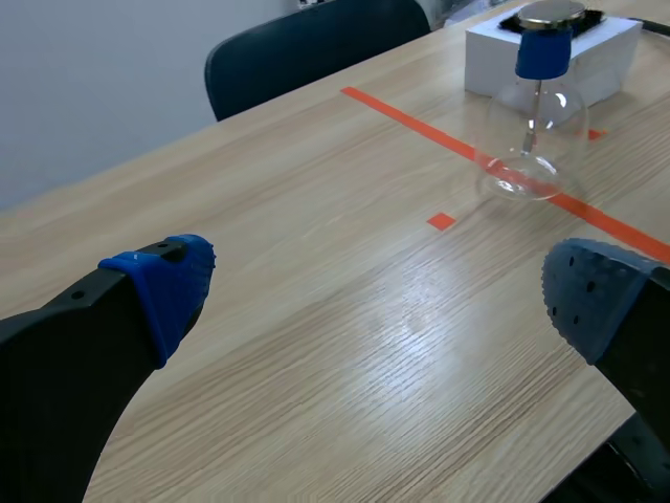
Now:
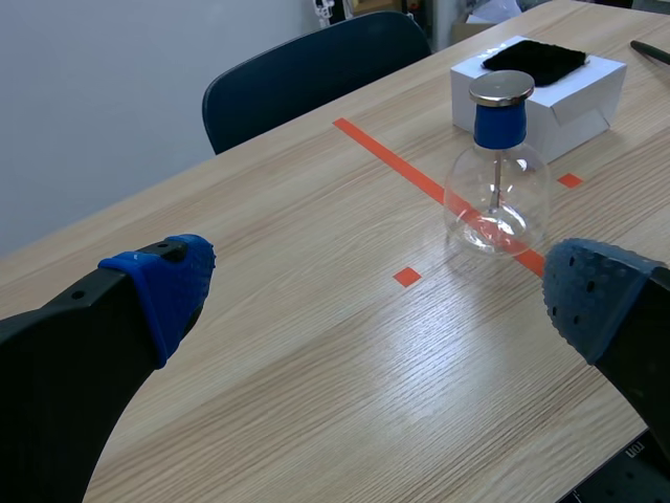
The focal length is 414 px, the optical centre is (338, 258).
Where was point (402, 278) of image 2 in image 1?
[436, 222]
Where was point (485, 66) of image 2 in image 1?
[502, 26]
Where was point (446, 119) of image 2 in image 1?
[458, 85]
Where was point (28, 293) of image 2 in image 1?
[22, 253]
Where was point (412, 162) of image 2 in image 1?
[429, 122]
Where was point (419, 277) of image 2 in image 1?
[454, 221]
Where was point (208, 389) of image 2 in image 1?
[241, 334]
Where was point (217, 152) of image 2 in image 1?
[219, 118]
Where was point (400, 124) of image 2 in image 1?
[411, 90]
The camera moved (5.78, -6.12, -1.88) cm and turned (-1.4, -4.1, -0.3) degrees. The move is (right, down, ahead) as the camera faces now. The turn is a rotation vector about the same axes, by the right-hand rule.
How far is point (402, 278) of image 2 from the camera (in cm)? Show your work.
Match in image 1: (436, 222)
Lens distortion: small
Corrected for the turn = (436, 222) rotated by (1.4, 4.1, 0.3) degrees = (468, 212)
Disparity in x = 468 - 402 = 66 px
Pixels from centre = 468 - 338 = 130 px
Depth = (focal length × move right - pixels from centre × move ahead) / disparity = (414 × 5.78 - 130 × (-1.88)) / 66 = (2392.92 - (-244.4)) / 66 = 2637.32 / 66 = 40.0 cm
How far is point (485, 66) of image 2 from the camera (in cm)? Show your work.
Match in image 1: (502, 26)
Lens distortion: small
Corrected for the turn = (502, 26) rotated by (1.4, 4.1, 0.3) degrees = (541, 6)
Disparity in y = 6 - 66 = -60 px
Pixels from centre = 6 - 258 = -252 px
Depth = (focal length × move down - pixels from centre × move ahead) / disparity = (414 × (-6.12) - (-252) × (-1.88)) / (-60) = (-2533.68 - 473.76) / (-60) = -3007.44 / (-60) = 50.1 cm
